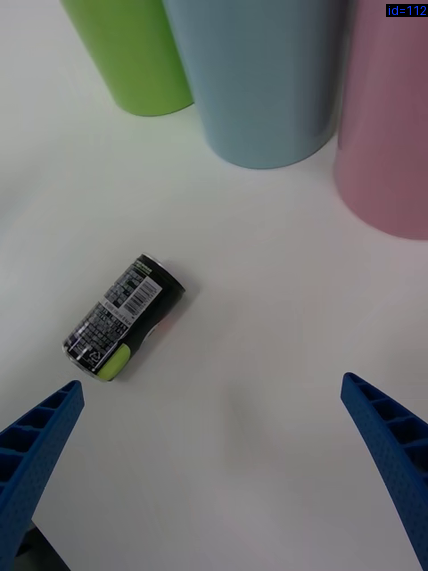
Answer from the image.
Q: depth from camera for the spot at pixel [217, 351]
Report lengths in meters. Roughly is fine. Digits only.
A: 0.30
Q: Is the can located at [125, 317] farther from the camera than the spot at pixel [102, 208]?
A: No.
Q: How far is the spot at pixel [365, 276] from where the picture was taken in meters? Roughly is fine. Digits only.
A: 0.30
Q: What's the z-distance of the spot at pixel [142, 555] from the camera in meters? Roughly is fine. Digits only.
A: 0.26
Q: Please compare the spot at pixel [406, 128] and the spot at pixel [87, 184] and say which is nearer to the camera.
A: spot at pixel [406, 128]
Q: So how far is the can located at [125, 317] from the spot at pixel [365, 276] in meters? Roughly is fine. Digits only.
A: 0.21
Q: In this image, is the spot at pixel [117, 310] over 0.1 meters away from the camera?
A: Yes.
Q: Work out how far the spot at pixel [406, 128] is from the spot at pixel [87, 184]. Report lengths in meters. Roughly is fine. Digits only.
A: 0.33
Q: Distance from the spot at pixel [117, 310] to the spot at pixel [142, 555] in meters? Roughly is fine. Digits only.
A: 0.18
